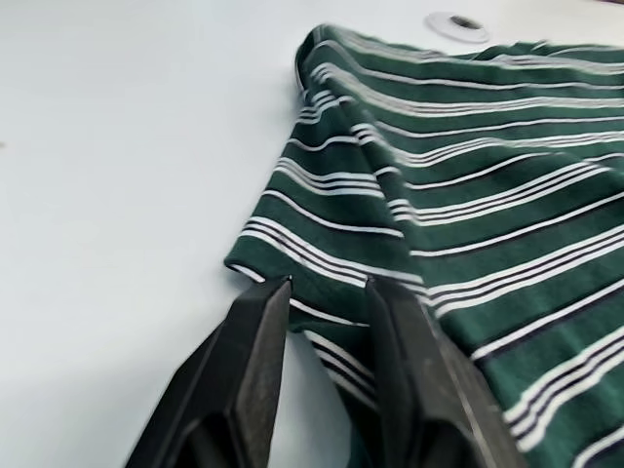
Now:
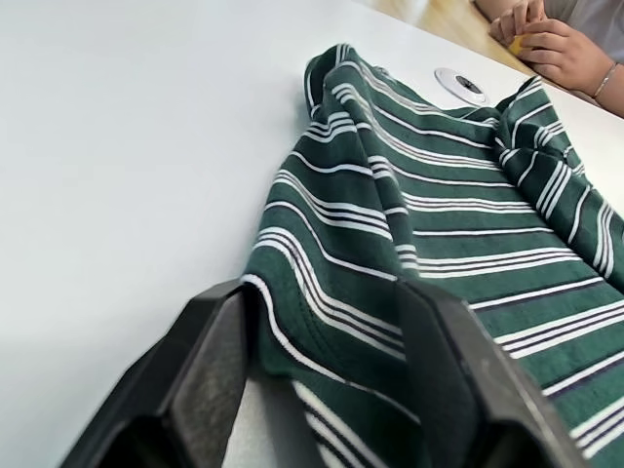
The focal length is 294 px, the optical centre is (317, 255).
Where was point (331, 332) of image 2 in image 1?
[338, 287]
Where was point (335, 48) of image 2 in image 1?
[313, 31]
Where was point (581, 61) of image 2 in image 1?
out of view
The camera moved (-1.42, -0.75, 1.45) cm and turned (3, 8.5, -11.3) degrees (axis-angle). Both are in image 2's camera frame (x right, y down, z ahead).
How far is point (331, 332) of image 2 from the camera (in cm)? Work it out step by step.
Match in image 1: (338, 287)
Lens distortion: small
Corrected for the turn = (338, 287) rotated by (-3, -8.5, 11.3) degrees = (286, 302)
Shift in x = 286 - 331 = -45 px
Pixels from centre = 286 - 317 = -31 px
Depth = (focal length * move right - pixels from centre * move ahead) / shift = (294 * (-1.42) - (-31) * 1.45) / (-45) = (-417.48 - (-44.95)) / (-45) = -372.53 / (-45) = 8.3 cm
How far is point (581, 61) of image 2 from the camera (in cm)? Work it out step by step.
Match in image 1: out of view, so can't triangulate
Depth by eye ≈ 46.8 cm
